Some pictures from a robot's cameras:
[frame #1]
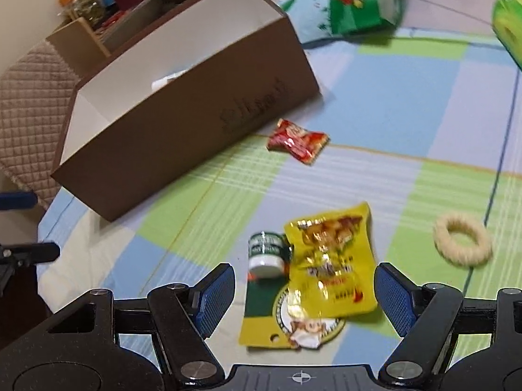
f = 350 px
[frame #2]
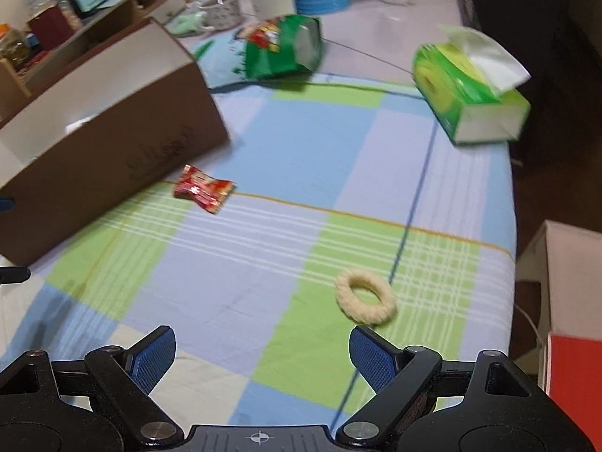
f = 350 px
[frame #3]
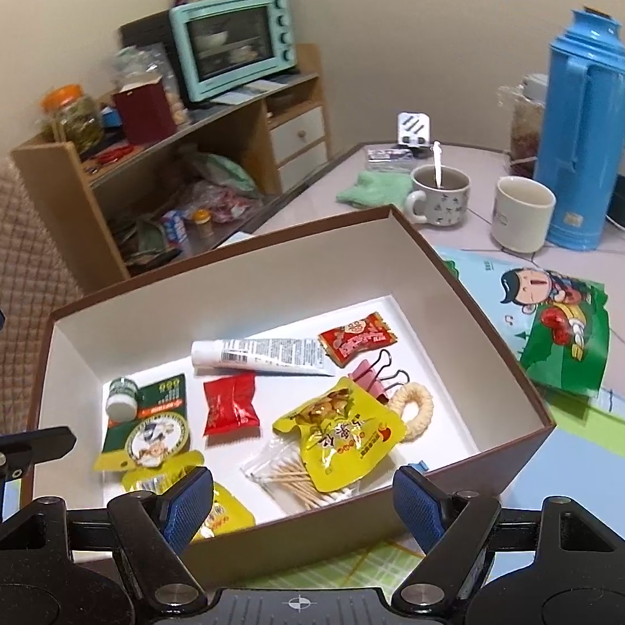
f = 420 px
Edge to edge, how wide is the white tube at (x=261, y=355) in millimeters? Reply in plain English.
About 36mm across.

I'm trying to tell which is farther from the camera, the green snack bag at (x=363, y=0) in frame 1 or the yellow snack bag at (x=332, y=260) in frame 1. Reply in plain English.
The farther one is the green snack bag.

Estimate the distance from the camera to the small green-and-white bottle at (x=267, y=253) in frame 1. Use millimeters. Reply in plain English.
Maybe 296mm.

